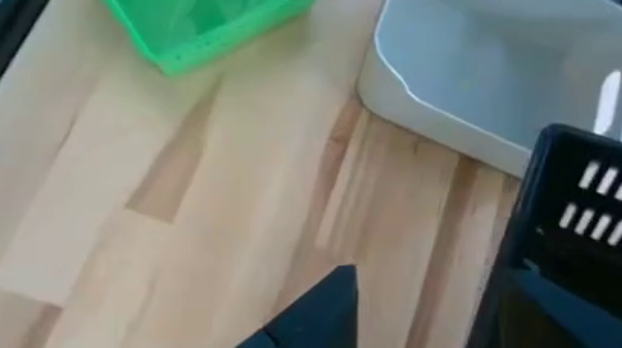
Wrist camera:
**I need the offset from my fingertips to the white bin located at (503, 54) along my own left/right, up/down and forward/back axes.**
You'd move 97 millimeters to the right, 22 millimeters up and 370 millimeters forward.

